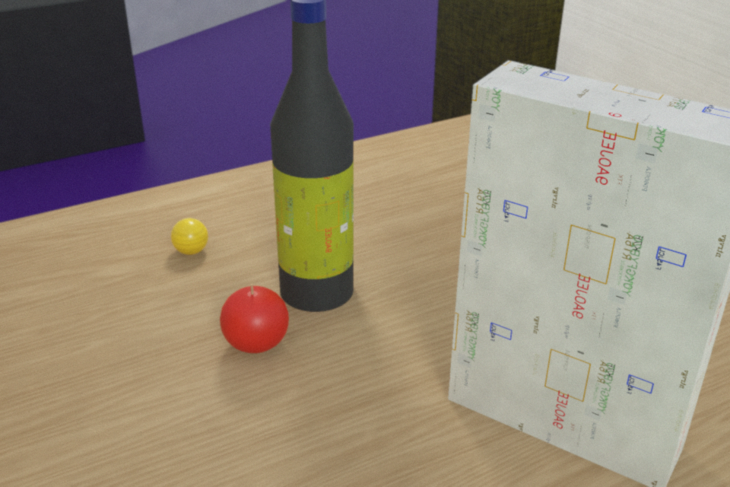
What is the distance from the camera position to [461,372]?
709mm

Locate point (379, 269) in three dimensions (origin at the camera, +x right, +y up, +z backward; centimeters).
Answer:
(1.5, -2.8, -90.1)

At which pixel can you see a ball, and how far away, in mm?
(189, 236), 898 mm

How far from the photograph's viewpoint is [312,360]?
30.57 inches

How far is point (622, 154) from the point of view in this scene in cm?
54.0

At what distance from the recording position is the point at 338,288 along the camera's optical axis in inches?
32.76

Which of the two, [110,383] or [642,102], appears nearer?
[642,102]

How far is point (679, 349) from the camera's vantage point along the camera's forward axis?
1.910 feet

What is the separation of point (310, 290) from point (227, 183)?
291 mm

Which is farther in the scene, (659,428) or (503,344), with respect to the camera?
(503,344)

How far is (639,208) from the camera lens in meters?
0.551

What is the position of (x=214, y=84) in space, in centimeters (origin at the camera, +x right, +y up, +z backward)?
(-55.3, 58.0, -308.9)

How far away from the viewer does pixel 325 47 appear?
28.57 inches

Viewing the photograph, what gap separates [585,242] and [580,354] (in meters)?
0.097

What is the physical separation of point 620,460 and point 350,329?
0.278 metres

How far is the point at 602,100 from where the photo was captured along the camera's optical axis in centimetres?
55.4

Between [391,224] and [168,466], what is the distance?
0.415 meters

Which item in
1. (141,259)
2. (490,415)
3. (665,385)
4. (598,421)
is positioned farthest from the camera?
(141,259)
